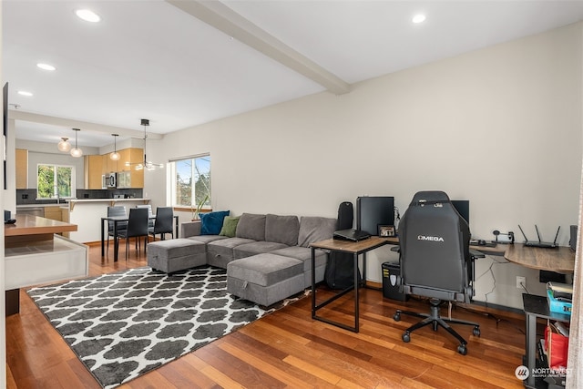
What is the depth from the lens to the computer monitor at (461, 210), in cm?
300.2
